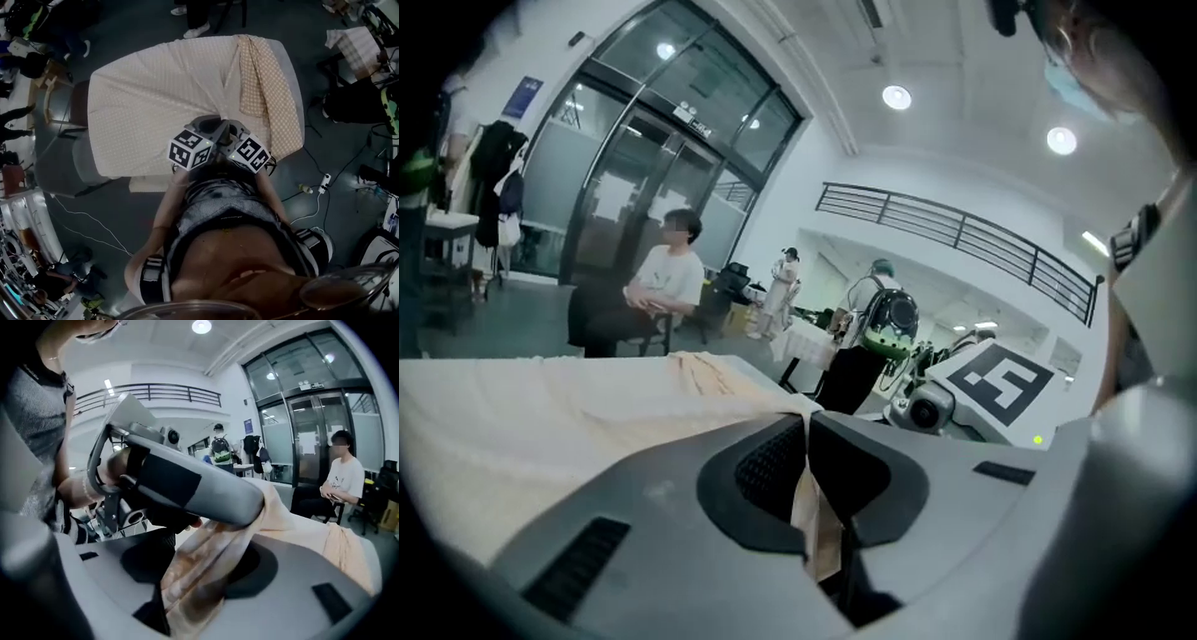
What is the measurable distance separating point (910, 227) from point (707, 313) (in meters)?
3.612

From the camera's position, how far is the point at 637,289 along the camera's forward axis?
3.081 ft

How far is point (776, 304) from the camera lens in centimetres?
319.2

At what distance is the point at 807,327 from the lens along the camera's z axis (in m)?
1.806

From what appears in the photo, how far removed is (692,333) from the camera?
214.8cm

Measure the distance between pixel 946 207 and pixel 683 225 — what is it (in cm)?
392.2

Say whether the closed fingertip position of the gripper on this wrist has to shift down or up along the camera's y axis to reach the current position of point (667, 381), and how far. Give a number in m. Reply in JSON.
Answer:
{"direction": "down", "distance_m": 0.102}

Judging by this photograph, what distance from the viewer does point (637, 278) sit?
101.3 centimetres

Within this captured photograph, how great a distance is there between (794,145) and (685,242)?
332.1 cm

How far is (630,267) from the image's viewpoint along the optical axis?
2019 millimetres

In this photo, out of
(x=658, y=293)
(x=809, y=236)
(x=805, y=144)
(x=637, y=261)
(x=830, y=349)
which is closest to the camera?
(x=658, y=293)

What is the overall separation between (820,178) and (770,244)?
1980 millimetres

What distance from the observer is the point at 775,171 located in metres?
2.962

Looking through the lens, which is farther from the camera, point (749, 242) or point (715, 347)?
point (749, 242)

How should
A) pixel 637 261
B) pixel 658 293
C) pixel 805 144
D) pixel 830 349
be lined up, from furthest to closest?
pixel 805 144 > pixel 637 261 > pixel 830 349 > pixel 658 293

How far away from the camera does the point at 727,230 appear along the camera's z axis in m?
3.019

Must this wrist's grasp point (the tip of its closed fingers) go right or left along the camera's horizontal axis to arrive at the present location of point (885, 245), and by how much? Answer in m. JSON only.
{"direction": "right", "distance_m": 1.467}

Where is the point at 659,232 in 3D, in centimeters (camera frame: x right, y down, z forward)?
(-200.3, -121.6, 215.0)

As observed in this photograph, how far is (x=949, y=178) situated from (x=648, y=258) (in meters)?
4.768

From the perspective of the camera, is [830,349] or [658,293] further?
[830,349]

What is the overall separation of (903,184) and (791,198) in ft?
7.458

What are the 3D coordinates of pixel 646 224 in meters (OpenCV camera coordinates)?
(-2.098, -1.279, 1.948)

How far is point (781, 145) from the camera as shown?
289.9cm

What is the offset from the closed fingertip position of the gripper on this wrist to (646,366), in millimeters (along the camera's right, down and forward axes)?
(-418, 71, 296)

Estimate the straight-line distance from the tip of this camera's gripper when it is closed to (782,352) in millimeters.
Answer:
1447

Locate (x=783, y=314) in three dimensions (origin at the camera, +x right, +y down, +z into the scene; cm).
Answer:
(-33.8, -9.2, 334.3)
